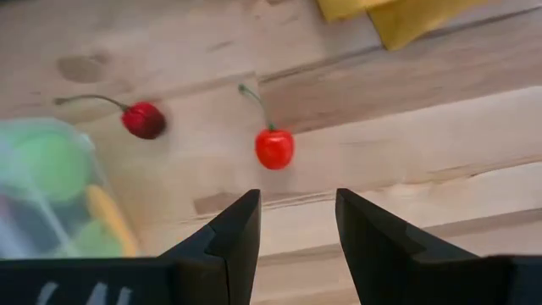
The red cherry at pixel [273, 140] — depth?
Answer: 15.8 cm
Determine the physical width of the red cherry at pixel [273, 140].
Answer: 2.2 cm
